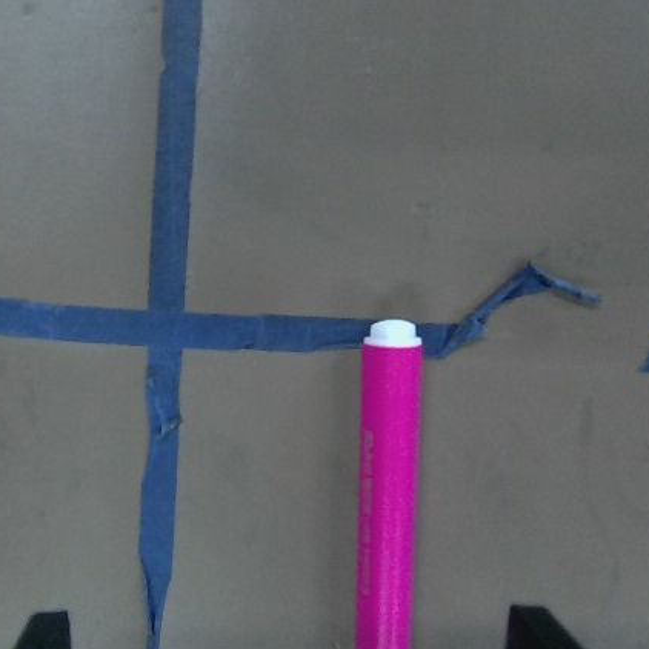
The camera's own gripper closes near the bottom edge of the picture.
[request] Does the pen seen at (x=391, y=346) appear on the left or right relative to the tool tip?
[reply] right
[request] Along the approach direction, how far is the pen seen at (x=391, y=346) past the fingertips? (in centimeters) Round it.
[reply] 3
